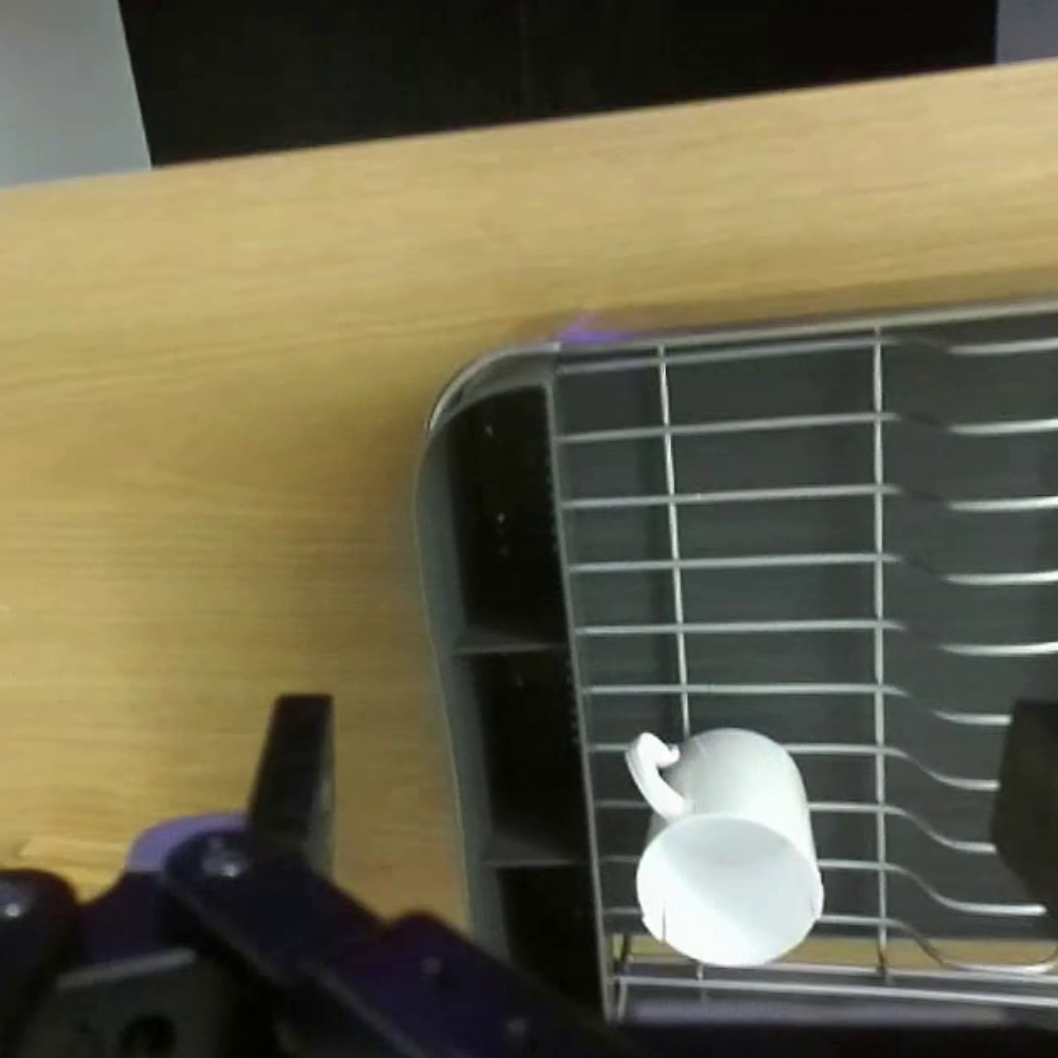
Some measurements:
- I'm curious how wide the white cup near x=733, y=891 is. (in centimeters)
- Around 7 cm.
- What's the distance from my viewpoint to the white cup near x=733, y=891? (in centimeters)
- Around 51 cm.
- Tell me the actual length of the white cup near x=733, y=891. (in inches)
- Around 4 in.
